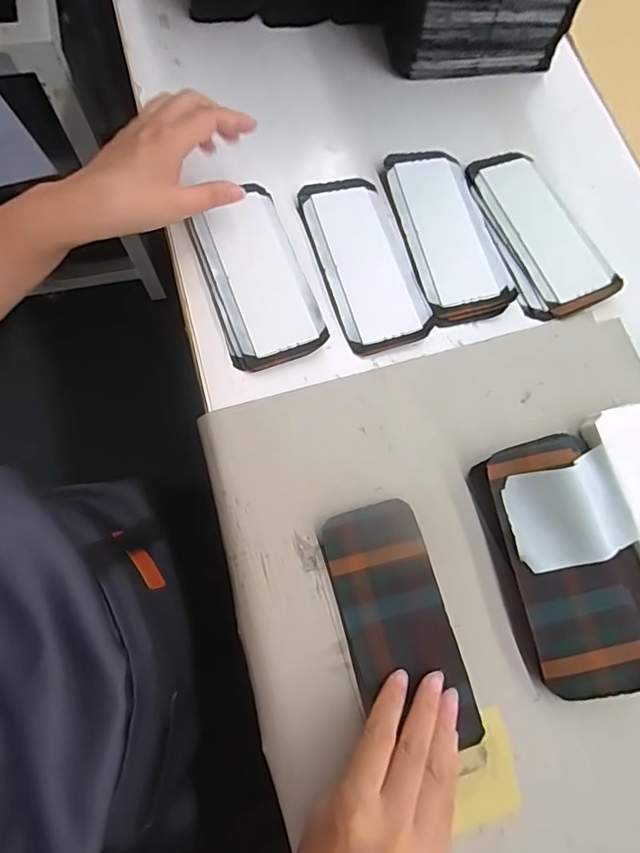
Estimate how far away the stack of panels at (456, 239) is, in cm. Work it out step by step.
Endpoints: (407, 154), (482, 320)
Physical size ≈ 16.3 cm
Size in pixels = √((482 − 407)² + (320 − 154)²) = 182 px
Focal length ≈ 490 px
Depth = focal length × physical size / size in pixels = 490 × 16.3 / 182 = 43.9 cm
